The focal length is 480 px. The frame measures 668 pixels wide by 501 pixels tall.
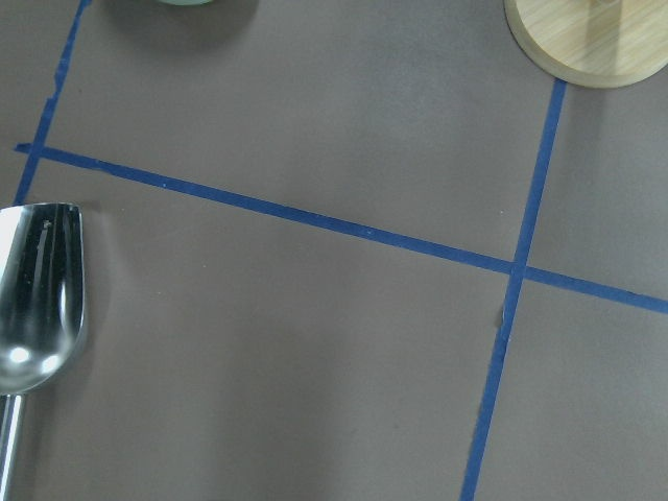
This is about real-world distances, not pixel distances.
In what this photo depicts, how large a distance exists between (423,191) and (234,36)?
0.203m

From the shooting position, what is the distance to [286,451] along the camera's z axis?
14.54 inches

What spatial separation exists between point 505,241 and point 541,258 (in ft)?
0.098

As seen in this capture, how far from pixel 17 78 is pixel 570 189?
18.29 inches

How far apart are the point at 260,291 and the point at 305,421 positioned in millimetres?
105

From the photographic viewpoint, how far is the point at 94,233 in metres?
0.391

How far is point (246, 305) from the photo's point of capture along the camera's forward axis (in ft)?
1.247

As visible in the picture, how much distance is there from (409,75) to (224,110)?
154 millimetres

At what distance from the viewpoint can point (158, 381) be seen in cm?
37.8

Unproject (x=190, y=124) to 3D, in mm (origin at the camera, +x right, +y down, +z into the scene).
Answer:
(-119, -102, 396)

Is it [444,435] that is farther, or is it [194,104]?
[194,104]

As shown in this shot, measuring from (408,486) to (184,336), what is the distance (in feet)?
0.679

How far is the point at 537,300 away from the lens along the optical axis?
1.224ft

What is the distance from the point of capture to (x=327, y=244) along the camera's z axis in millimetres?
382

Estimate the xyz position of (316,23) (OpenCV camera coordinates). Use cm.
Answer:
(-1.5, -18.7, 40.1)

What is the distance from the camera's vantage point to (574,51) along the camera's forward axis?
0.379m

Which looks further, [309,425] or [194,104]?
[194,104]

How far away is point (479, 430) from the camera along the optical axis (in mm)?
366

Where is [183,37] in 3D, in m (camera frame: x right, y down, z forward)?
(-0.127, -0.177, 0.403)

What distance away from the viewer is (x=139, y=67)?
1.319 ft
